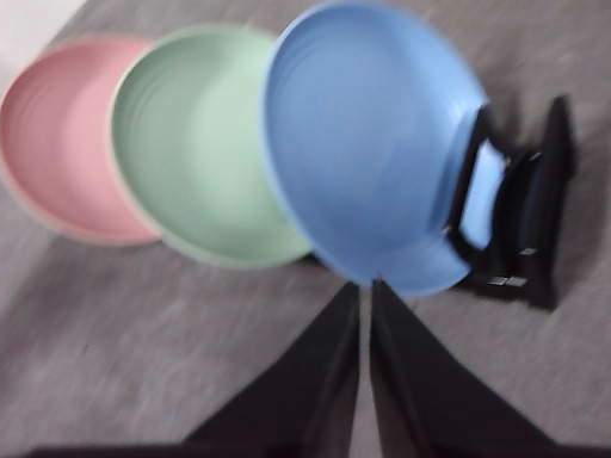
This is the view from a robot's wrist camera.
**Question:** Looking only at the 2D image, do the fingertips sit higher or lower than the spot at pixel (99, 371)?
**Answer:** higher

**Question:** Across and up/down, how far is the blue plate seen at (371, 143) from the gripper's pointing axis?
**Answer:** right: 0.2 inches / down: 1.8 inches

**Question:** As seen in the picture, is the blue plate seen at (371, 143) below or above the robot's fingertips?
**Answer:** above

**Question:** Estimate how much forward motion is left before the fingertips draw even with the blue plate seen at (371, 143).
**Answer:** around 9.9 inches

